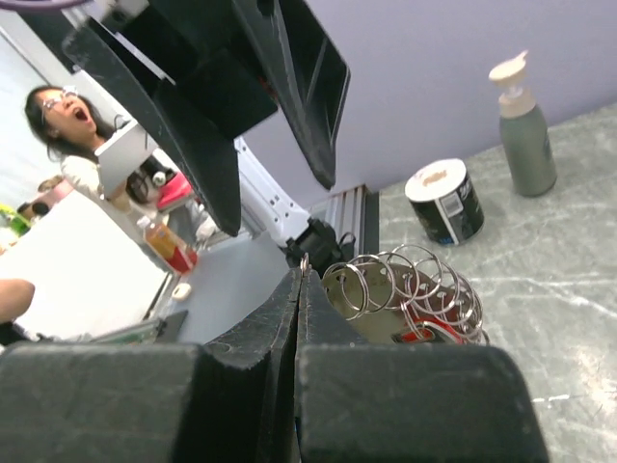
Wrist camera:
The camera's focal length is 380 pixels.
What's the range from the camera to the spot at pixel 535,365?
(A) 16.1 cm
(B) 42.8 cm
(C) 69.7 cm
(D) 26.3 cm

B

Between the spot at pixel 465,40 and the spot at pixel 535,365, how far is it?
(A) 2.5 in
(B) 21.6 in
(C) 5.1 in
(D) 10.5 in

B

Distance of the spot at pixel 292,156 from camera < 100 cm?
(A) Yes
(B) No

A

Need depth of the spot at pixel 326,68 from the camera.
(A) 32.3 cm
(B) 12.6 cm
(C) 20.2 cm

C

